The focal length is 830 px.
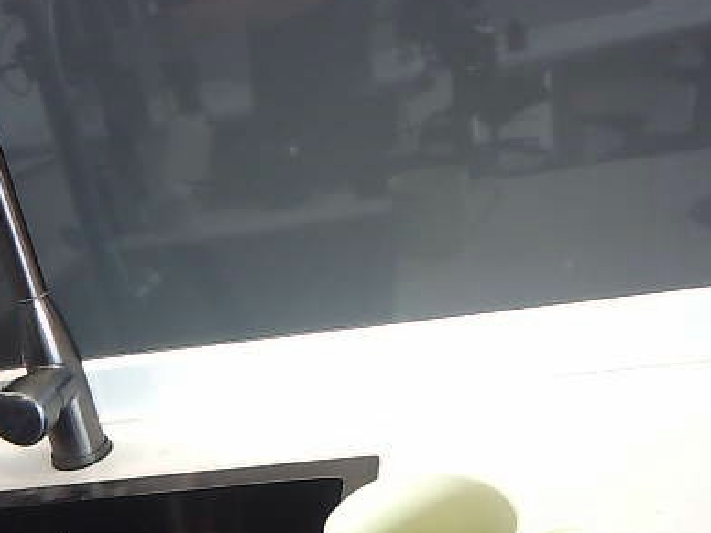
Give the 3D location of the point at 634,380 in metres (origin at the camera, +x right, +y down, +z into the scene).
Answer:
(0.220, 0.090, 0.655)

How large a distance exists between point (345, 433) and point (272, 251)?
162 millimetres

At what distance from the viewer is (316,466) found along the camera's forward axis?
1.947 feet

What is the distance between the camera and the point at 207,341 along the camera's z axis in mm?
719

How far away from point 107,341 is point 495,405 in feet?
1.113

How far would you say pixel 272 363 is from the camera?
69.6cm

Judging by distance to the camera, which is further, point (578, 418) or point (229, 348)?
point (229, 348)

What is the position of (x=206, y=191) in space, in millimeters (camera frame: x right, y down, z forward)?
(-121, -61, 679)

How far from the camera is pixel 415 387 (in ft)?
2.270

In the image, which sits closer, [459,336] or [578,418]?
[578,418]

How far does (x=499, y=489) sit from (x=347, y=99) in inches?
14.34

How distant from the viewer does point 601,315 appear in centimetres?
66.3

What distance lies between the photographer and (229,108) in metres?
0.658

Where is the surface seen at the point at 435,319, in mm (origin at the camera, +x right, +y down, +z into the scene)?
(67, 45, 695)

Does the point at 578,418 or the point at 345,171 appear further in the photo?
the point at 345,171

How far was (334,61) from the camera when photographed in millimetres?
643

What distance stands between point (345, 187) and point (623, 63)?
226mm

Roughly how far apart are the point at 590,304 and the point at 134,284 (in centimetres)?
37.9

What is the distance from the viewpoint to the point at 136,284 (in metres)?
0.707

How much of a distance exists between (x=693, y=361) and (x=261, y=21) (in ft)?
1.408

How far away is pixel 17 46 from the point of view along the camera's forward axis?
0.655m
